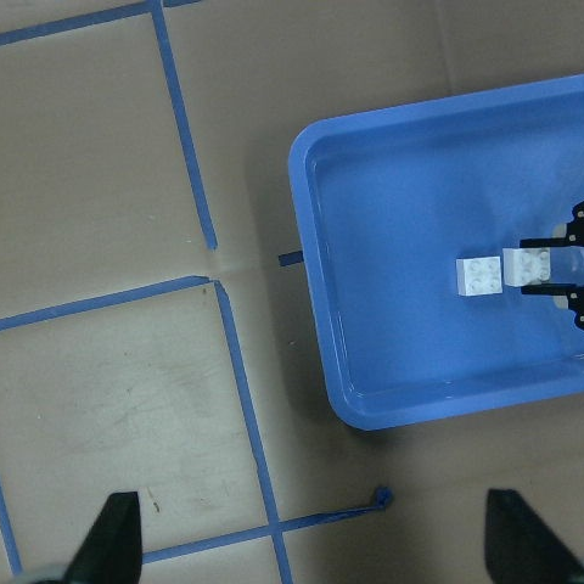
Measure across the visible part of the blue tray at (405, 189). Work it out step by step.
True size ~ 26.4 cm
Edges: (468, 95), (522, 402)
Size in pixels = sqrt((522 - 468)**2 + (402 - 95)**2) = 312 px
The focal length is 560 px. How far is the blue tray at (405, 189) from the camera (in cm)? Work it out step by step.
Depth = focal length * true size / size in pixels = 560 * 26.4 / 312 = 47.4 cm
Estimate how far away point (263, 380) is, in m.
0.51
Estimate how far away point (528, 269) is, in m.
0.48
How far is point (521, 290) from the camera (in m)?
0.49
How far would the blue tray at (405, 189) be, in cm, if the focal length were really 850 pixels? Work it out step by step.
Depth = focal length * true size / size in pixels = 850 * 26.4 / 312 = 71.9 cm
